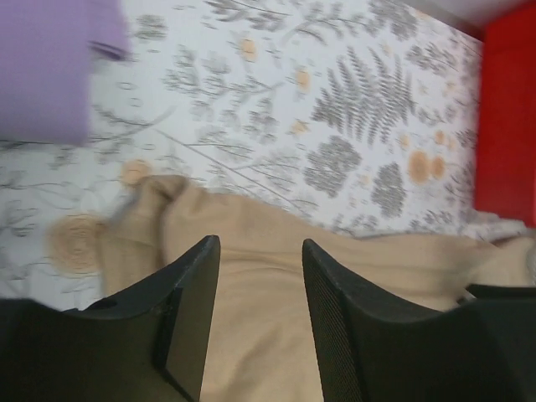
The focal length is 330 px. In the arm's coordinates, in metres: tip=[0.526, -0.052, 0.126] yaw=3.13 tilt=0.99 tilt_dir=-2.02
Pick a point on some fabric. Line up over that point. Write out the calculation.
Fabric: at (261, 359)
Spot straight below the gripper: (185, 227)
Gap right in the picture ≈ 0.064 m
Gap up in the picture ≈ -0.112 m
Picture right, in the arm's axes = (cos(yaw), sin(yaw)) = (cos(3.13), sin(3.13)) = (-1.000, 0.012)
Picture up, in the arm's axes = (-sin(yaw), cos(yaw)) = (-0.012, -1.000)
Move = gap right × picture right + gap up × picture up = 0.064 × (-1.000, 0.012) + (-0.112) × (-0.012, -1.000) = (-0.063, 0.113) m
New position = tip + move = (0.526, -0.052) + (-0.063, 0.113) = (0.463, 0.061) m
Distance to move = √((-0.063)² + 0.113²) = 0.129 m
Lined up already (within 0.02 m)? 0.129 ≥ 0.02, so no
